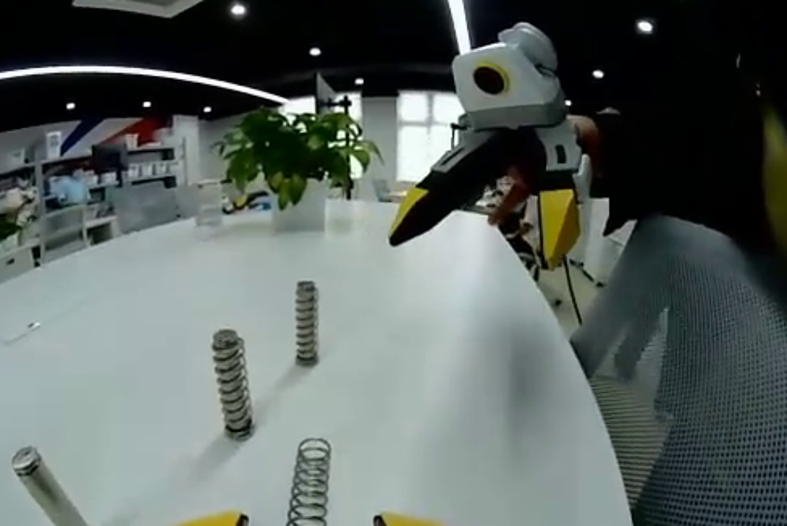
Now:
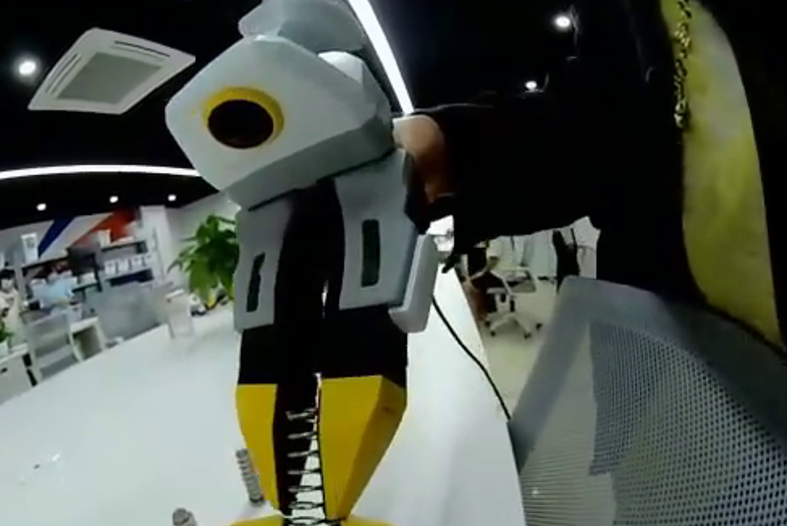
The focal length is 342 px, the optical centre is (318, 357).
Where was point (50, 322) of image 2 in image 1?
[65, 216]
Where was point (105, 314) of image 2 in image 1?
[123, 214]
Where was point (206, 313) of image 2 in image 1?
[233, 212]
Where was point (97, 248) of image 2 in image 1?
[123, 149]
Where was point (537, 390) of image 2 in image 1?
[600, 320]
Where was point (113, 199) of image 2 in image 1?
[147, 105]
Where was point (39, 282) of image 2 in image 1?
[59, 179]
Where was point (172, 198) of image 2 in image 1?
[207, 110]
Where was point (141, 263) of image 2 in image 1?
[165, 169]
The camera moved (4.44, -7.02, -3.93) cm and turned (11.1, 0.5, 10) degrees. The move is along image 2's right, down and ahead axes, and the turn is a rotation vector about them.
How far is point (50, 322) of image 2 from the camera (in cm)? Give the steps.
In image 1: (65, 216)
Lens distortion: too large to triangulate
Depth ≈ 226.6 cm
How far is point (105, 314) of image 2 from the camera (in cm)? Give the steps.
In image 1: (123, 214)
Lens distortion: too large to triangulate
Depth ≈ 233.9 cm
